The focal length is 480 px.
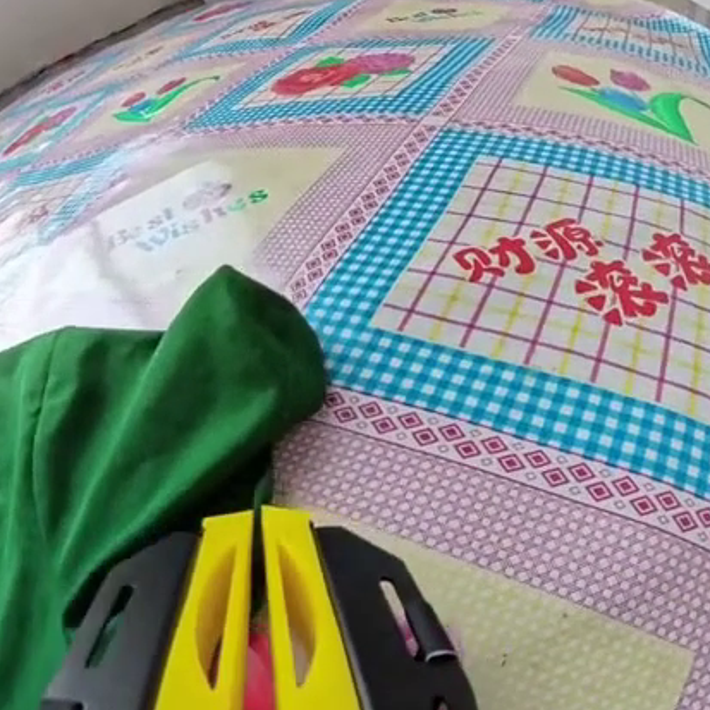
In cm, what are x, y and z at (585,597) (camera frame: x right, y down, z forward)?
(9.4, 8.5, 16.2)

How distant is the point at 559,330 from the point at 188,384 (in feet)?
0.608

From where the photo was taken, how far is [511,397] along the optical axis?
0.739ft

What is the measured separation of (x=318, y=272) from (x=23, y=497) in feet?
0.705

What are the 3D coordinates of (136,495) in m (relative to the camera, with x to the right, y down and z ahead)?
(-0.096, 0.057, 0.190)

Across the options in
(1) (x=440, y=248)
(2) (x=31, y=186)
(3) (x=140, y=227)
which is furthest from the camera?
(2) (x=31, y=186)

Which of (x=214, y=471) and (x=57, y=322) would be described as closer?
(x=214, y=471)

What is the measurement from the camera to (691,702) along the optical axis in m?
0.129

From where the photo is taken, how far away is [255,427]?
0.207 m

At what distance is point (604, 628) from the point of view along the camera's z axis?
0.501 feet

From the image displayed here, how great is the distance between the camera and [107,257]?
1.245 ft

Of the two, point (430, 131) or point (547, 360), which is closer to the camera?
point (547, 360)

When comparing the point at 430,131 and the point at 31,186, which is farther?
the point at 31,186

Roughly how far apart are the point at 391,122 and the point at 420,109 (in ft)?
0.119

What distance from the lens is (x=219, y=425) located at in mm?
207

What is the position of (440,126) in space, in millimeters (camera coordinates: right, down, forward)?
(76, -198, 409)

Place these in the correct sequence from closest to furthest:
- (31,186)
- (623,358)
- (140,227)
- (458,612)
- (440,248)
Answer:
(458,612) < (623,358) < (440,248) < (140,227) < (31,186)

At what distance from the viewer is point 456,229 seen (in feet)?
1.017

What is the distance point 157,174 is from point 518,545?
461mm

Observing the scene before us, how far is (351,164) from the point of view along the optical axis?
386mm

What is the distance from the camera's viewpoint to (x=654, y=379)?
0.222m

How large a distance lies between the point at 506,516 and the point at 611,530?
0.046m

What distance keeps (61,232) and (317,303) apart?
324 mm
